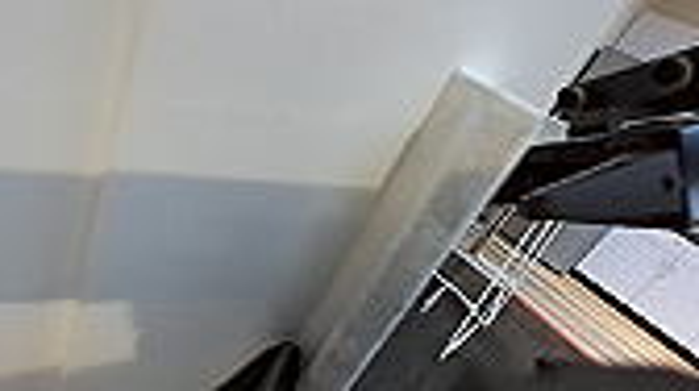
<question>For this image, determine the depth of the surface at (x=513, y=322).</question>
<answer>7.7 ft</answer>
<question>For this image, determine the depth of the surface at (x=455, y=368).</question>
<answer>5.7 ft</answer>
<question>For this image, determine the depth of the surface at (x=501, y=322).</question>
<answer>7.5 ft</answer>
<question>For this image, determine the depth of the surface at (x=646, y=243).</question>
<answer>11.2 ft</answer>
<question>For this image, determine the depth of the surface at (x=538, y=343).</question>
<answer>7.5 ft</answer>
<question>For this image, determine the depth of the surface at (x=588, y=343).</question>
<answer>8.5 ft</answer>
